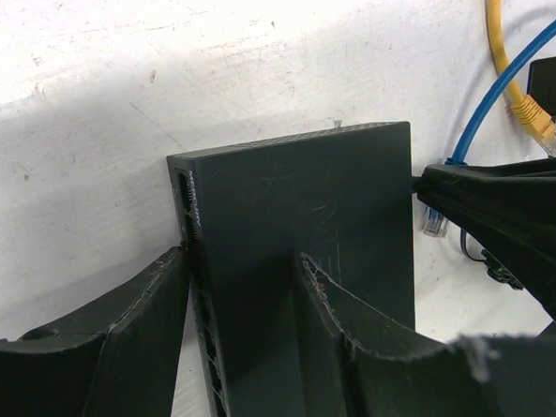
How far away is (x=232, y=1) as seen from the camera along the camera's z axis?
0.490 ft

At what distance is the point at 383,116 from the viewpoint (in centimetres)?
20.2

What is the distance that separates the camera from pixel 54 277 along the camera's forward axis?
0.420 feet

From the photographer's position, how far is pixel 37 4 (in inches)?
4.53

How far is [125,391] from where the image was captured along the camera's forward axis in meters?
0.07

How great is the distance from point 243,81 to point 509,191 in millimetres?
108

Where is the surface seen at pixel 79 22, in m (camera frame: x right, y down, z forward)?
(-0.062, -0.058, 0.122)

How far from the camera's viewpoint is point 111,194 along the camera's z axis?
13.5 cm

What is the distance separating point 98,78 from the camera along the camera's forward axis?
0.418ft

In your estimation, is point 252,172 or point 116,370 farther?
point 252,172

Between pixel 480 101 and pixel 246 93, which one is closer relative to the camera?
pixel 246 93

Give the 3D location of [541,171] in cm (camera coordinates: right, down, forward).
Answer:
(11.4, -1.6, 18.1)

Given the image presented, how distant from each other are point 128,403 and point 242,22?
133mm

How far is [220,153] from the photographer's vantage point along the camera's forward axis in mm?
129

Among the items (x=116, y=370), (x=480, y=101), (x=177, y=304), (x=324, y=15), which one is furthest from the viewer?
(x=480, y=101)

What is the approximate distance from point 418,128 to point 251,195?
122mm

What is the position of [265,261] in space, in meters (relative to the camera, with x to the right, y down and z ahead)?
(-0.005, 0.019, 0.144)

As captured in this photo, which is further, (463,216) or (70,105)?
(463,216)

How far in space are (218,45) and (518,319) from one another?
0.30 m

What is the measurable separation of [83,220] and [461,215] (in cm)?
14.9

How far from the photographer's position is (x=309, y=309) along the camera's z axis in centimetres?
9.8

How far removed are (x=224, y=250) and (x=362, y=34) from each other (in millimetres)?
121

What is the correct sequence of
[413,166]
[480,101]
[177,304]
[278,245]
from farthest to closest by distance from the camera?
[480,101] > [413,166] > [278,245] > [177,304]
